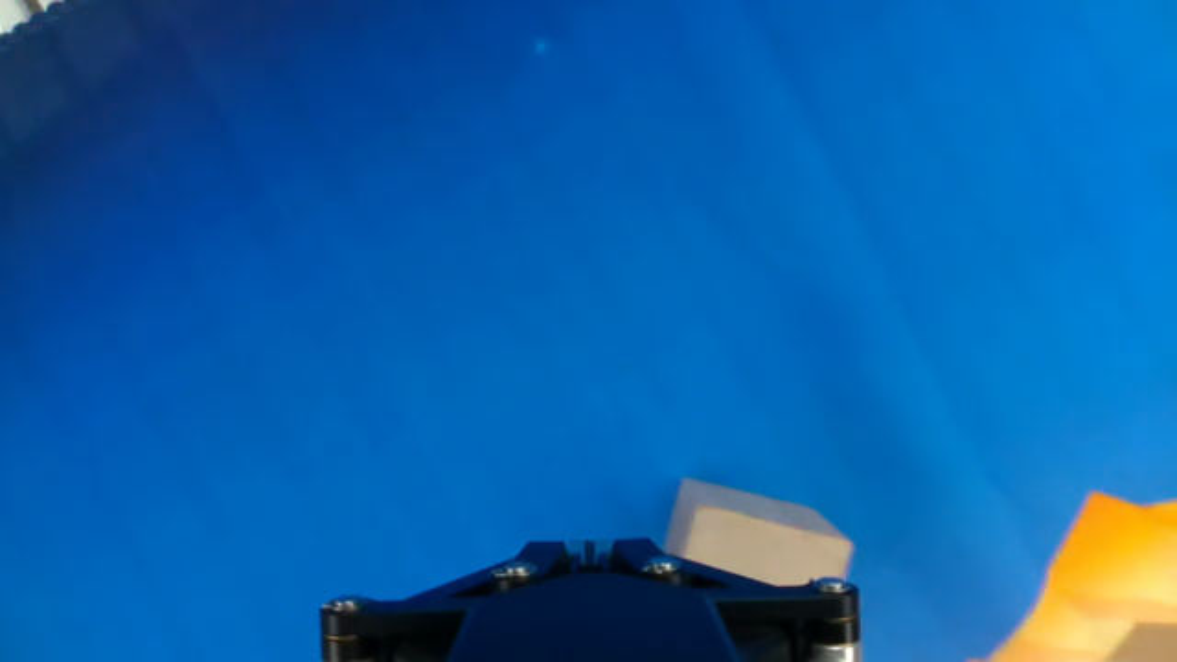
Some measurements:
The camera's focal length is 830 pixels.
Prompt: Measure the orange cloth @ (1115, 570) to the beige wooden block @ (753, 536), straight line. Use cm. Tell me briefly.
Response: About 18.2 centimeters apart.

